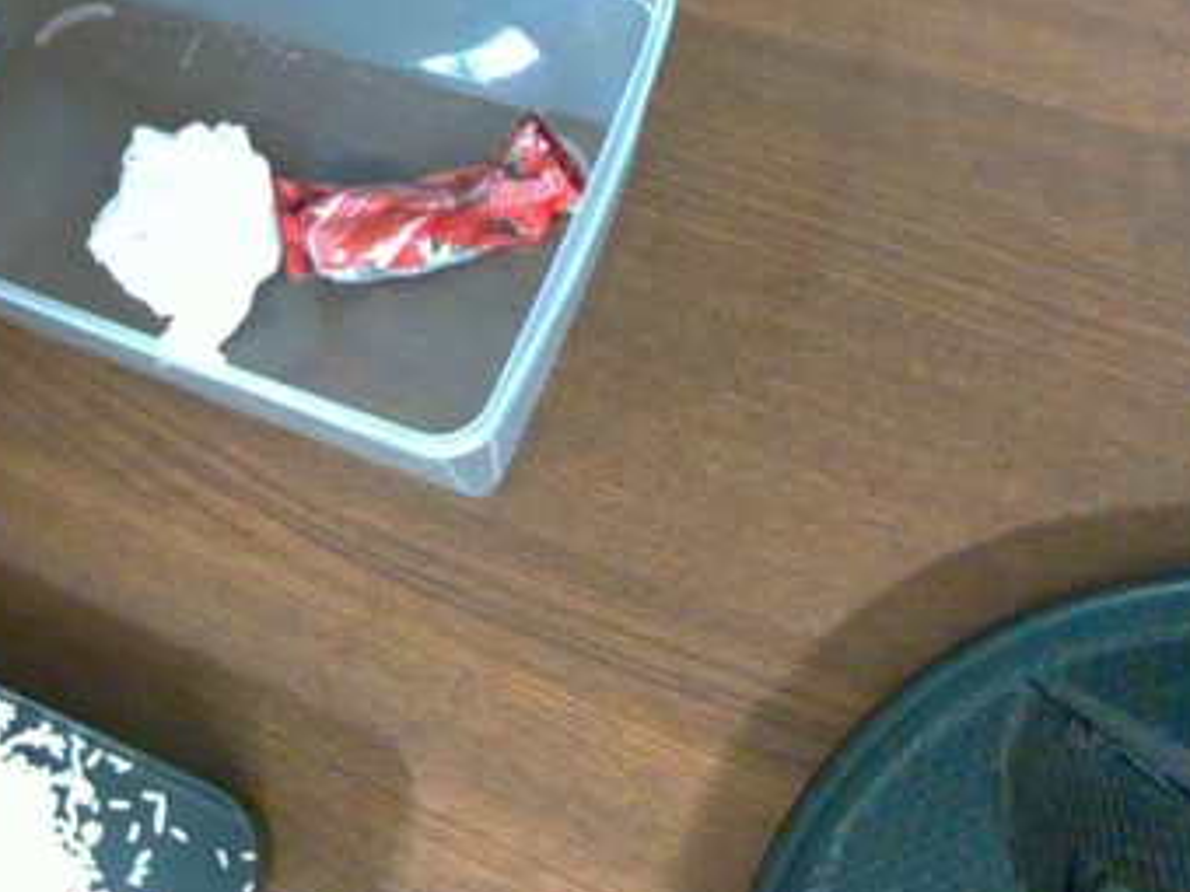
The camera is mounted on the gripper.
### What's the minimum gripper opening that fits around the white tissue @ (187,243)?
roughly 7.3 cm

